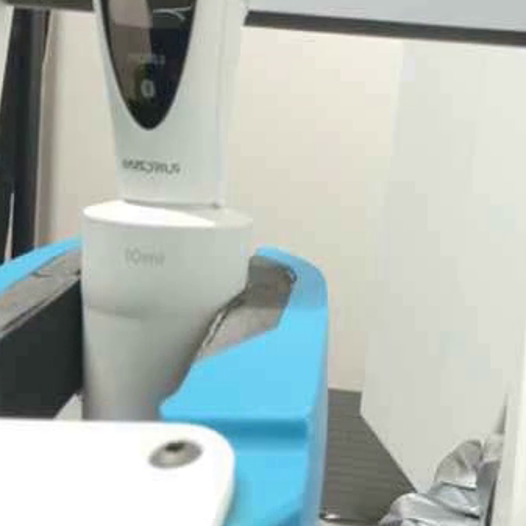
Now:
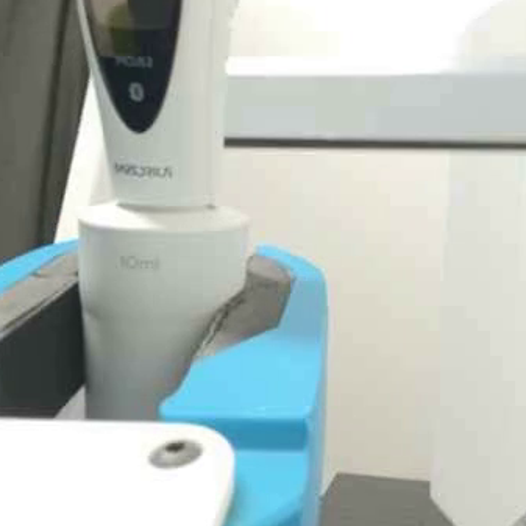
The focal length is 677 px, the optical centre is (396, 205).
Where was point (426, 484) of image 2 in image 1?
[357, 396]
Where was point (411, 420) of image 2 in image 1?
[345, 327]
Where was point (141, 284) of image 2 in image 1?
moved
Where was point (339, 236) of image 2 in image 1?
[278, 135]
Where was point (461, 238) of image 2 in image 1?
[408, 145]
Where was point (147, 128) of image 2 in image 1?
moved
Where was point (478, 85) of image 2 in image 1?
out of view
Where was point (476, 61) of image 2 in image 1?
out of view
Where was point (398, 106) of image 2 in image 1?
out of view
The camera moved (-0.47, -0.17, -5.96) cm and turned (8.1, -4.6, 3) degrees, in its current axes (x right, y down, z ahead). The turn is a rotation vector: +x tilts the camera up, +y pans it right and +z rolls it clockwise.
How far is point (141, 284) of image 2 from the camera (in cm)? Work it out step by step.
Match in image 1: it moved, so can't triangulate
Estimated depth ≈ 10.5 cm
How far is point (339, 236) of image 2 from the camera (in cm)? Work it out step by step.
Match in image 1: (278, 135)
Lens distortion: small
With the camera's turn undone = (278, 135) rotated by (-8.1, 4.6, -3) degrees = (333, 236)
Shift in x = 333 − 339 = -6 px, too small to triangulate
Estimated depth ≈ 116.8 cm
